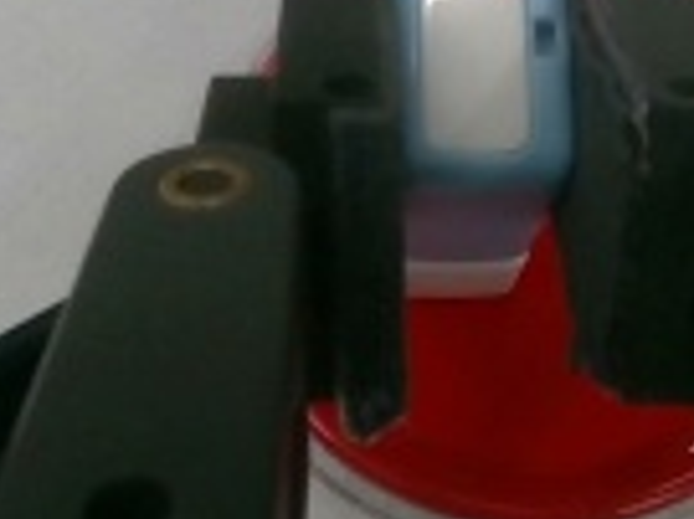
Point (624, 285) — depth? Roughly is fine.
9 centimeters.
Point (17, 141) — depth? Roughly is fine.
16 centimeters.
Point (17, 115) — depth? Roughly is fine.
16 centimeters.
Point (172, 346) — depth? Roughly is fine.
7 centimeters.
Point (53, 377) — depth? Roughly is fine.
6 centimeters.
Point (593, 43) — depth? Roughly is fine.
10 centimeters.
